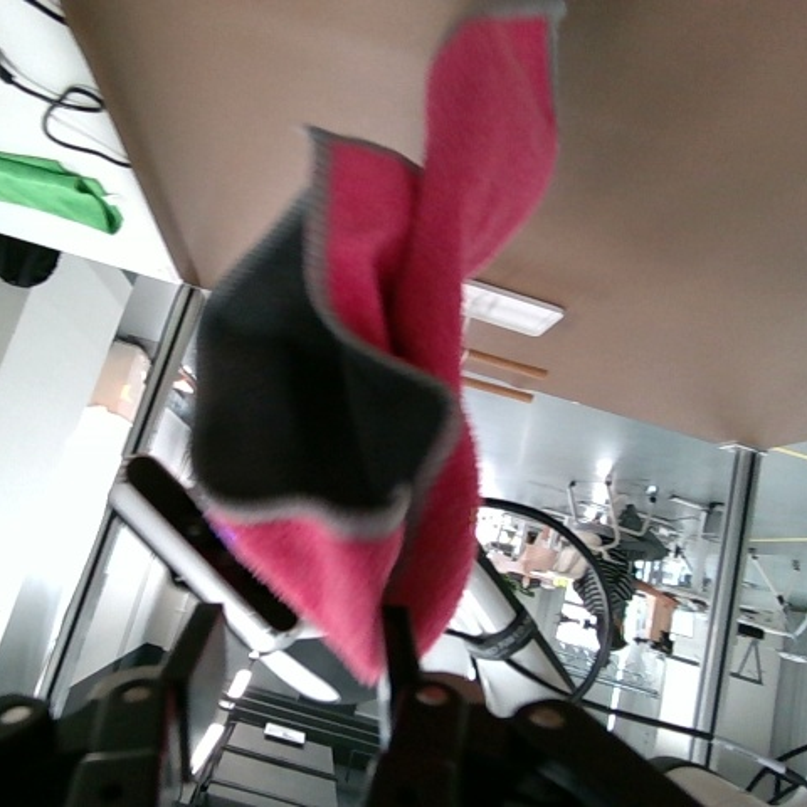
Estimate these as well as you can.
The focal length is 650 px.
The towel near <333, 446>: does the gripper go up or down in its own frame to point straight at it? Up.
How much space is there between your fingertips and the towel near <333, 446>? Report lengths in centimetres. 5.4 centimetres.
